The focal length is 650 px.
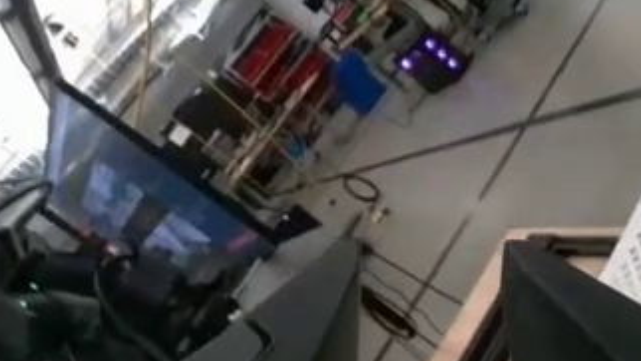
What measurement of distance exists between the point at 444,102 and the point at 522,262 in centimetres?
523.4

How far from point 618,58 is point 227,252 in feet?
9.117

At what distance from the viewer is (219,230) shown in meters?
1.142

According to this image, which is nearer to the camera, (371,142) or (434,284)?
(434,284)

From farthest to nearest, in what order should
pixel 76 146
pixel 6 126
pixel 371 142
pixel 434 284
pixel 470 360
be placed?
pixel 371 142 → pixel 6 126 → pixel 434 284 → pixel 76 146 → pixel 470 360

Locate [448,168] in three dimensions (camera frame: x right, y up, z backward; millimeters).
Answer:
(846, 80, -4204)

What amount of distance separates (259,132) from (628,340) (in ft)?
19.686

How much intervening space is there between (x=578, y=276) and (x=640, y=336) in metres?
0.019

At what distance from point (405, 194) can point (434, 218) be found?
2.312 ft

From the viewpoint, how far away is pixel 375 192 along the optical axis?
5.071m

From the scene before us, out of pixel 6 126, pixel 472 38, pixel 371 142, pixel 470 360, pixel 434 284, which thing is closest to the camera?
pixel 470 360

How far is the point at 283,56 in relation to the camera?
19.404ft

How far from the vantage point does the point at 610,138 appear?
2816mm

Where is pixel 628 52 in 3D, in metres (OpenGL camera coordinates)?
(1.584, 0.655, -3.200)

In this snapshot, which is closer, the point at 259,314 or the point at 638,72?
the point at 259,314

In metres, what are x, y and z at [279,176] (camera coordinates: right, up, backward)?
(-0.369, 0.042, -6.174)

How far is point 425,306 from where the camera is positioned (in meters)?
3.234

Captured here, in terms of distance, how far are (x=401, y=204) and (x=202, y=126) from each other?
2.259m

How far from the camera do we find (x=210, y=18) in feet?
18.627

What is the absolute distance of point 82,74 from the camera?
5075 millimetres

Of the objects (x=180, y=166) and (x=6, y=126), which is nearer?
(x=180, y=166)

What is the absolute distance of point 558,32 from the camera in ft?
13.653

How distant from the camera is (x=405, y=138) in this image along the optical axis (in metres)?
5.385
